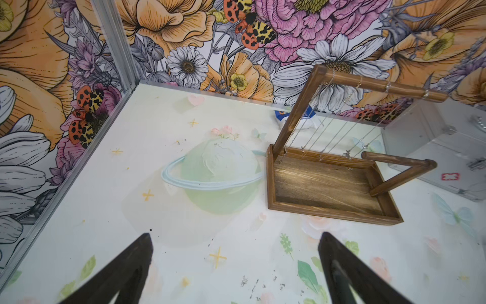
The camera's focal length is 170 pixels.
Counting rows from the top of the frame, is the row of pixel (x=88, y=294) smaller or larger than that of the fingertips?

Larger.

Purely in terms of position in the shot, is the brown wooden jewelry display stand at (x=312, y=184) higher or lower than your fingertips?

Higher.

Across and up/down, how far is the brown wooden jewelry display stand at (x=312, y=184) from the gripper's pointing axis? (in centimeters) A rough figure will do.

19 cm right, then 19 cm down.

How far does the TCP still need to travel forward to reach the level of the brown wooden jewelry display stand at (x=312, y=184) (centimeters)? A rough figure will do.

29 cm.

